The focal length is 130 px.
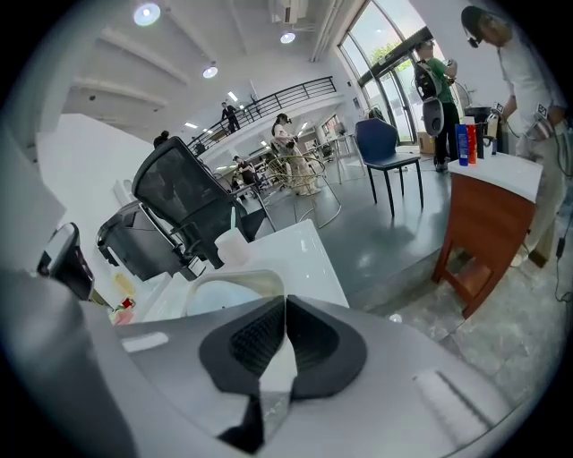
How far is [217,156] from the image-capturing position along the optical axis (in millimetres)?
4940

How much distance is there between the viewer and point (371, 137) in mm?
1001

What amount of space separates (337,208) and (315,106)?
17.828ft

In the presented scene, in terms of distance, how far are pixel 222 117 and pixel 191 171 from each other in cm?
602.5

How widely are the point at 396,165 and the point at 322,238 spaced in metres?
0.824

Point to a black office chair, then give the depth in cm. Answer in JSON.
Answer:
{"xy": [179, 209], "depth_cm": 61.1}

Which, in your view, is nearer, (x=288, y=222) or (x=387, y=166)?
(x=387, y=166)

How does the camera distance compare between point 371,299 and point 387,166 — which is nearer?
point 371,299

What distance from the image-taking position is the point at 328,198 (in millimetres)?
1852

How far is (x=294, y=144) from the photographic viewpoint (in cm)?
201.9

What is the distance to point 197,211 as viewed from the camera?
0.628 meters

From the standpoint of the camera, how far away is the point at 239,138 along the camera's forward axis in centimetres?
465.1

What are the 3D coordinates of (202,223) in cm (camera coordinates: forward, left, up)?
(67.0, 46.3, 2.6)

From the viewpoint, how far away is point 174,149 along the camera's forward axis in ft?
1.242

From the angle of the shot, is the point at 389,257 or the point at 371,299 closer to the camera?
the point at 371,299

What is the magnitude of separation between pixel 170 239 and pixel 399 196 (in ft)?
7.490

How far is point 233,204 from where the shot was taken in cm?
62.2

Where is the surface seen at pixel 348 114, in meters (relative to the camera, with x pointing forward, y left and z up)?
(4.179, -2.507, 4.625)
